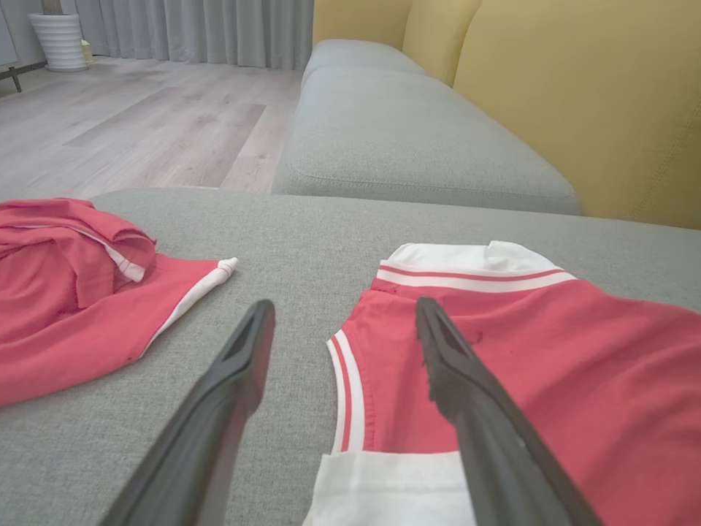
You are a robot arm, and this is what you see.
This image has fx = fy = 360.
The distance separating pixel (397, 290) and the crumpled garment located at (29, 292) is roughly 25 centimetres.
Pixel (621, 383) sits 22 centimetres from the camera.
The crumpled garment located at (29, 292) is at a depth of 22 centimetres.
